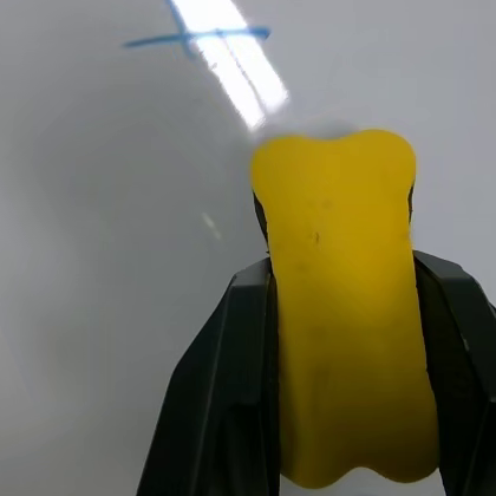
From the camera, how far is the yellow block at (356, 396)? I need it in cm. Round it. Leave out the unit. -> 8
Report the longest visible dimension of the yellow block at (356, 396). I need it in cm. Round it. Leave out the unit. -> 6
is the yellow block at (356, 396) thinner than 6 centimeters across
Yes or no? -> Yes.
